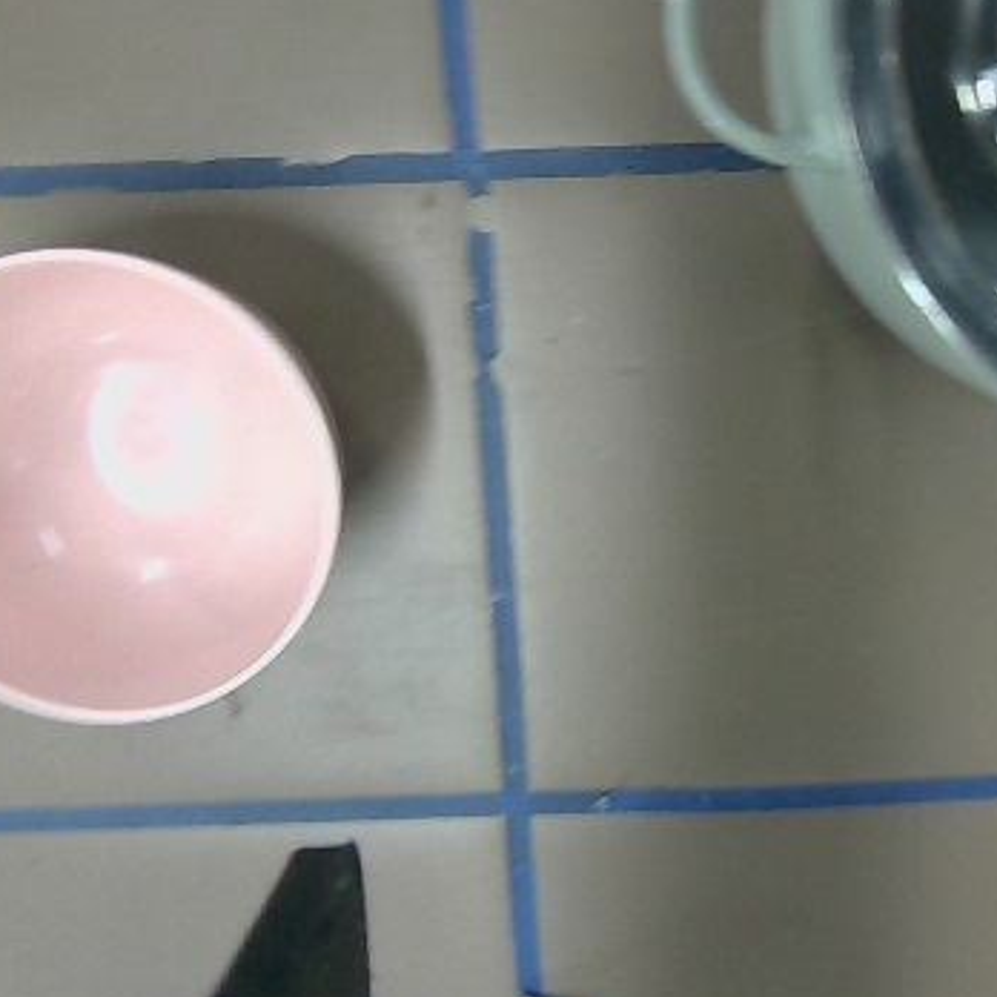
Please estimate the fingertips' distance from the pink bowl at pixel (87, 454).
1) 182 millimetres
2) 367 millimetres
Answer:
2) 367 millimetres
